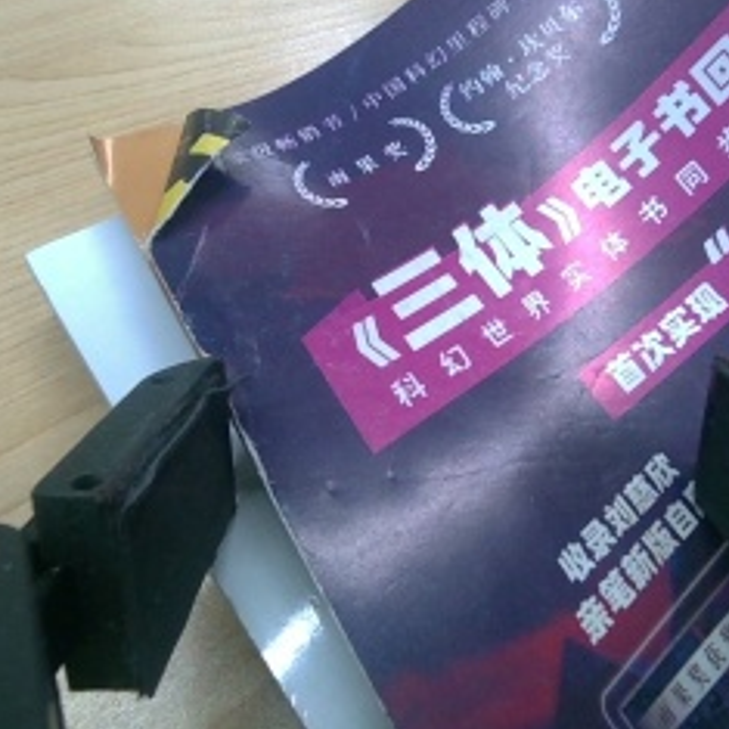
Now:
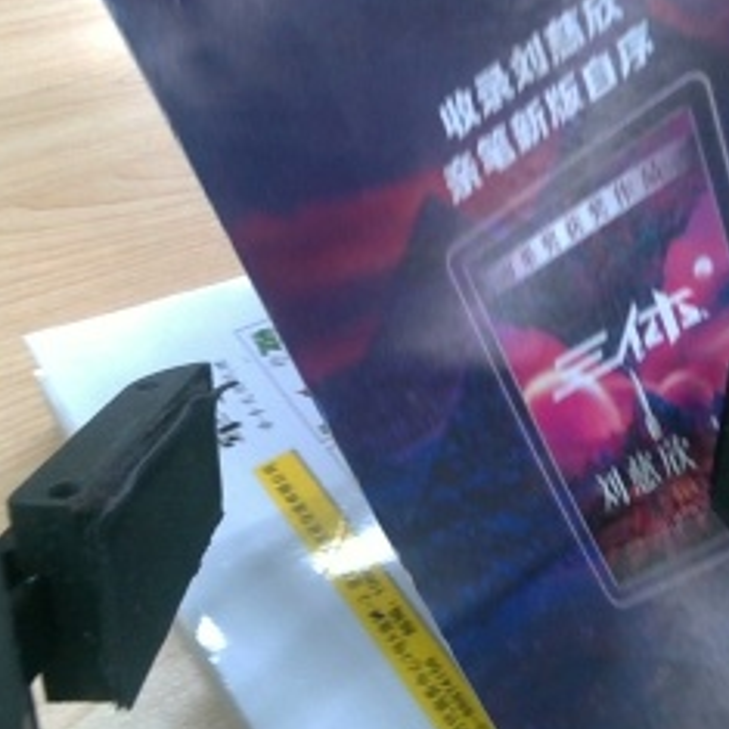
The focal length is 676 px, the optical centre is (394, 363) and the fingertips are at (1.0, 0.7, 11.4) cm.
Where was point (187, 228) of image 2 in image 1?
[199, 98]
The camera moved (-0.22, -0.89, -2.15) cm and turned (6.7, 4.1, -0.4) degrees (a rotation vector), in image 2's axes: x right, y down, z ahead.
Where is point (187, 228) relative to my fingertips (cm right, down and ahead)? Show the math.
Same point in image 1: (199, 98)
Lens distortion: small
With the camera's turn undone = (199, 98) rotated by (-6.7, -4.1, 0.4) degrees = (156, 179)
Disparity in y = 179 − 228 = -49 px
Pixels from centre = 179 − 363 = -184 px
Depth = (focal length × move down − pixels from centre × move ahead) / disparity = (676 × (-0.89) − (-184) × (-2.15)) / (-49) = (-601.64 − 395.6) / (-49) = -997.24 / (-49) = 20.4 cm
Right of the camera = (x − centre x) × depth / focal length = (187 − 394) × 20.4 / 676 = -6.2 cm
Down from the camera = (y − centre y) × depth / focal length = (228 − 363) × 20.4 / 676 = -4.1 cm
From the fingertips = (right, down, depth) − fingertips = (-6.2, -4.1, 20.4) − (1.0, 0.7, 11.4) = (-7.2, -4.8, 9.0) cm
Would the fingertips close on that exact spot? no
